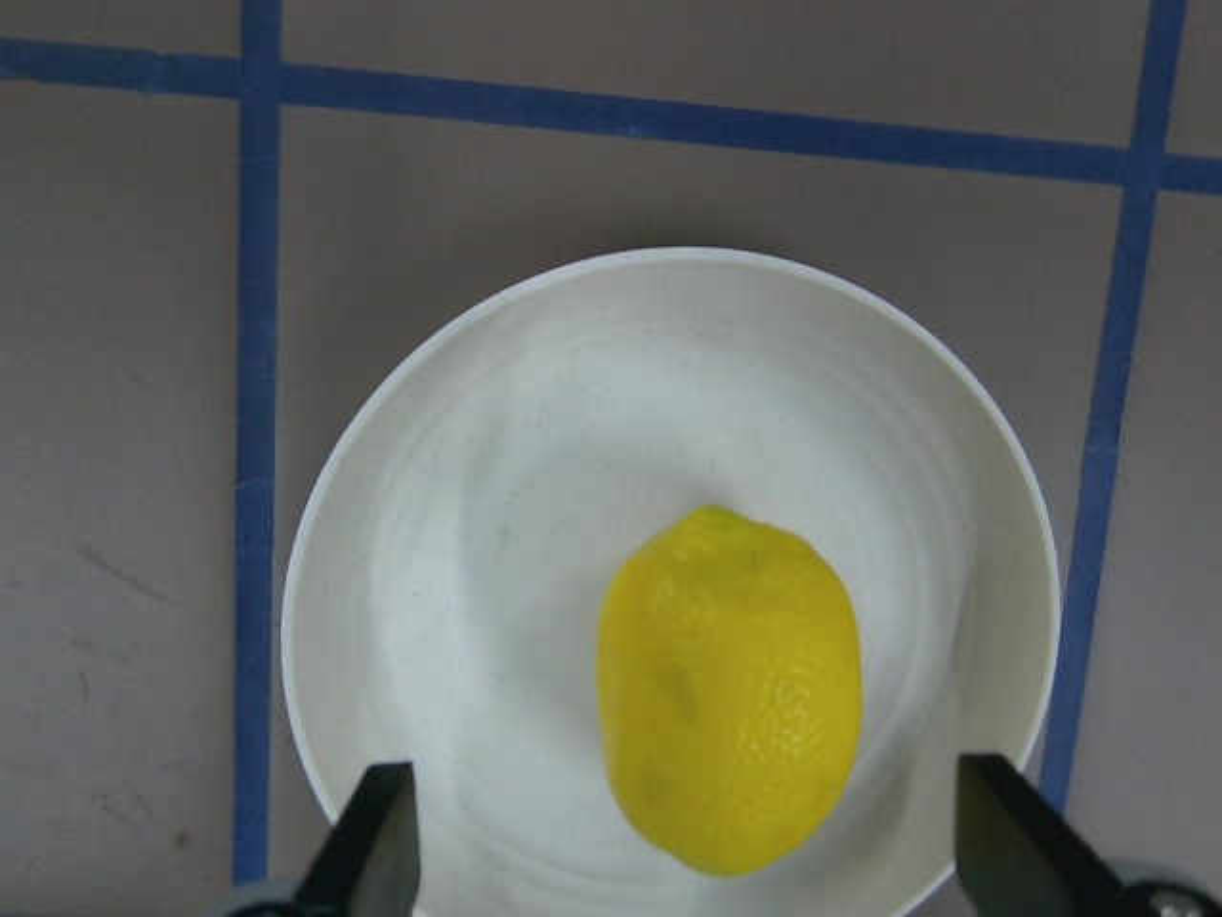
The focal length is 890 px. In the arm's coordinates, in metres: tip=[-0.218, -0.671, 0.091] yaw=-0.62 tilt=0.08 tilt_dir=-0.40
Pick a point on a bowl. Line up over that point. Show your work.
Bowl: at (631, 390)
Where the gripper would land: (661, 718)
Offset right in the picture ≈ -0.001 m
Offset up in the picture ≈ 0.068 m
Picture right, in the arm's axes = (cos(yaw), sin(yaw)) = (cos(-0.62), sin(-0.62)) = (0.814, -0.581)
Picture up, in the arm's axes = (-sin(yaw), cos(yaw)) = (0.581, 0.814)
Move = offset right × picture right + offset up × picture up = -0.001 × (0.814, -0.581) + 0.068 × (0.581, 0.814) = (0.039, 0.056) m
Target = tip + move = (-0.218, -0.671) + (0.039, 0.056) = (-0.179, -0.615) m
Length of the move = √(0.039² + 0.056²) = 0.068 m
Lined up before the move (within 0.02 m)? 0.068 ≥ 0.02, so no
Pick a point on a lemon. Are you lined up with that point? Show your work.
Lemon: at (728, 629)
Where the gripper would land: (661, 718)
Offset right in the picture ≈ 0.015 m
Offset up in the picture ≈ 0.019 m
Picture right, in the arm's axes = (cos(yaw), sin(yaw)) = (cos(-0.62), sin(-0.62)) = (0.814, -0.581)
Picture up, in the arm's axes = (-sin(yaw), cos(yaw)) = (0.581, 0.814)
Move = offset right × picture right + offset up × picture up = 0.015 × (0.814, -0.581) + 0.019 × (0.581, 0.814) = (0.023, 0.007) m
Target = tip + move = (-0.218, -0.671) + (0.023, 0.007) = (-0.195, -0.664) m
Length of the move = √(0.023² + 0.007²) = 0.024 m
Lined up (within 0.02 m)? 0.024 ≥ 0.02, so no
